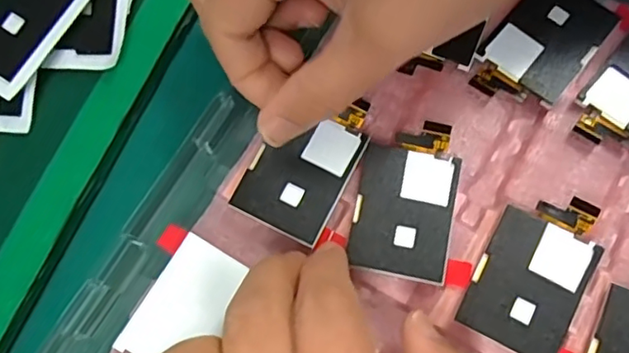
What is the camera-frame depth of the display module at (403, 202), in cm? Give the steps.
Opposite edges: (428, 120), (405, 278)
Real size across the line of sight ≈ 5.9 cm
Apparent size = sqrt((428 - 405)^2 + (278 - 120)^2) = 160 px
Focal length ≈ 600 px
Depth = focal length * real size / apparent size = 600 * 5.9 / 160 = 22.1 cm
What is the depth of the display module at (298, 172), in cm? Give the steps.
Opposite edges: (359, 98), (286, 235)
Real size across the line of sight ≈ 5.8 cm
Apparent size = sqrt((359 - 286)^2 + (235 - 98)^2) = 155 px
Depth = focal length * real size / apparent size = 600 * 5.8 / 155 = 22.5 cm
